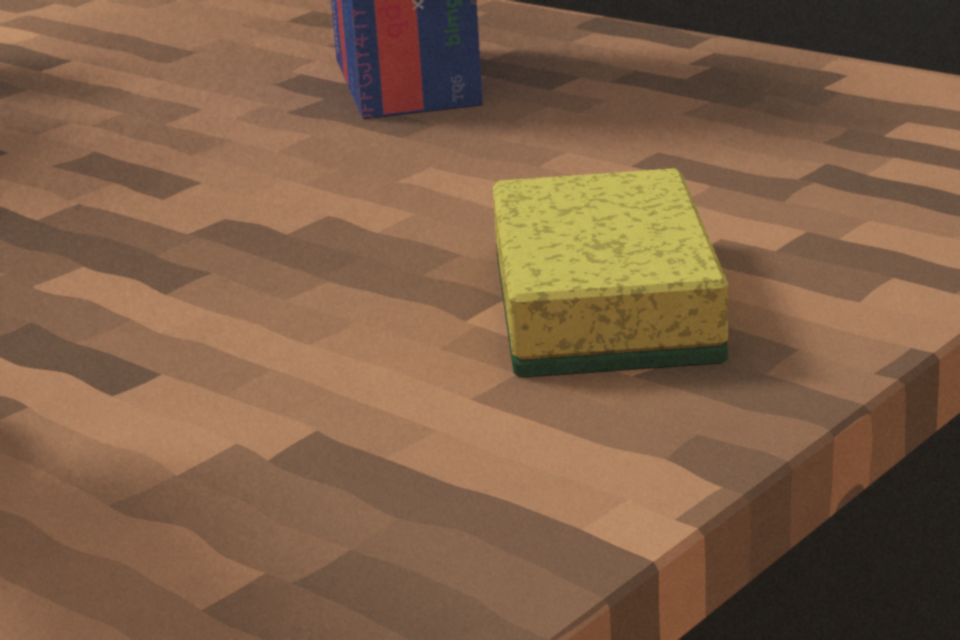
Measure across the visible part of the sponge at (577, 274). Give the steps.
Actual size ≈ 7.0 cm
Edge pixels: (500, 280), (719, 264)
Size in pixels = √((719 − 500)² + (280 − 264)²) = 220 px
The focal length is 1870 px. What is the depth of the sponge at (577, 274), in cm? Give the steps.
Distance = focal length × actual size ÷ size in pixels = 1870 × 7.0 ÷ 220 = 59.5 cm
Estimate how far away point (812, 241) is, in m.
0.683
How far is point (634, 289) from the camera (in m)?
0.584
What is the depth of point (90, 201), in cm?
76.5
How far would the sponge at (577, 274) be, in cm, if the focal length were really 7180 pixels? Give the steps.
Distance = focal length × actual size ÷ size in pixels = 7180 × 7.0 ÷ 220 = 228.5 cm
